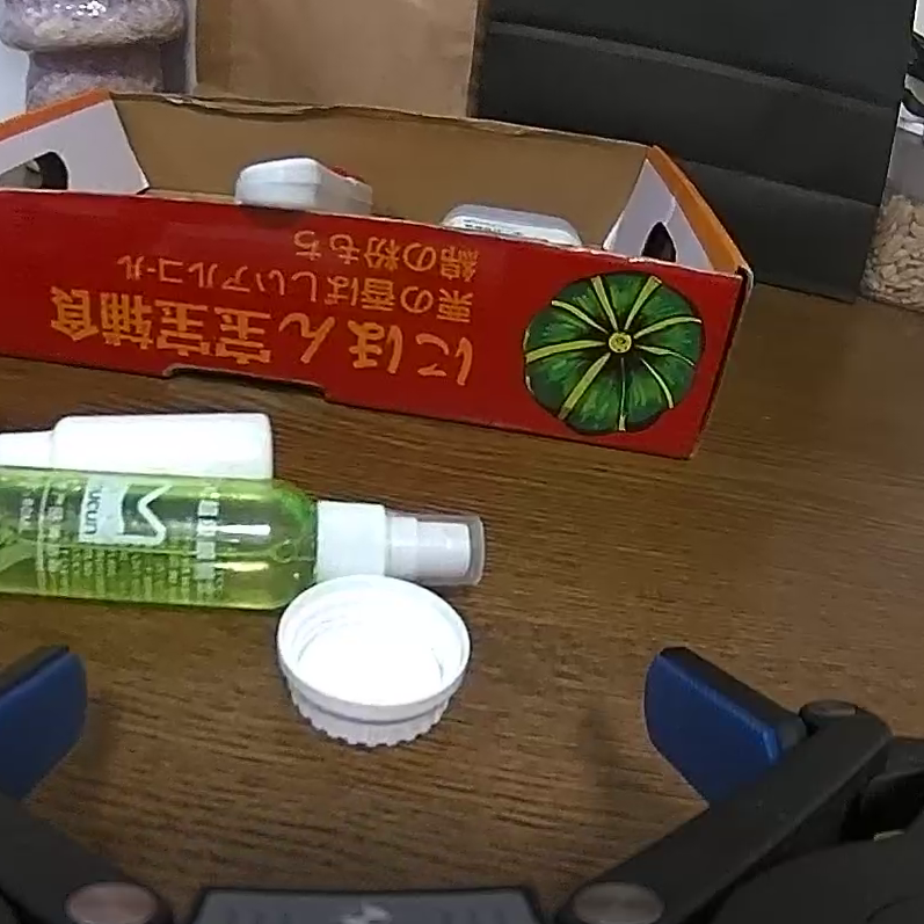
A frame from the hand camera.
Scanning this photo from top to bottom, which of the white cap at pixel 369,652 or the white bottle at pixel 234,446 do you reach last?
The white cap.

Which direction, right or left, would you tug the green spray bottle at pixel 169,541 to get it farther from the middle of the image?
Left.

Trimming the picture from its right side, which would disappear sooner: the white cap at pixel 369,652 or the green spray bottle at pixel 169,541?
The white cap.

